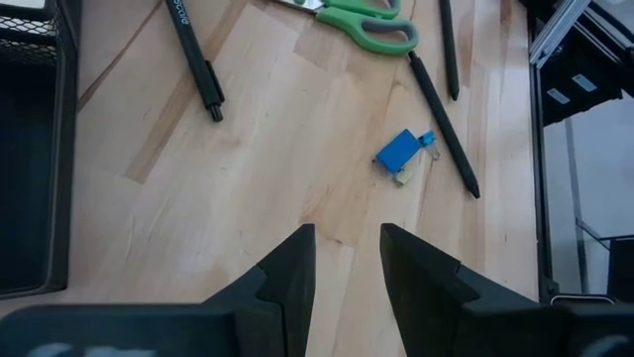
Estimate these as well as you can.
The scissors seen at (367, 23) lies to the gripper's right.
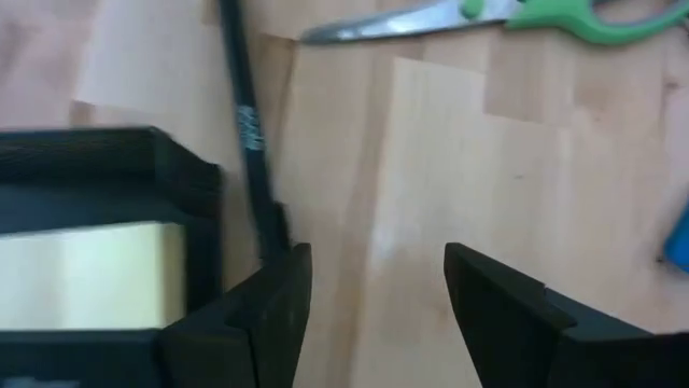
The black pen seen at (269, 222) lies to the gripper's left.
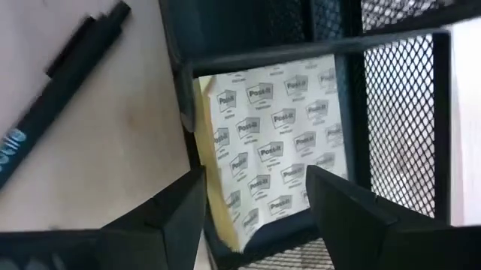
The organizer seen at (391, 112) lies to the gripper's right.
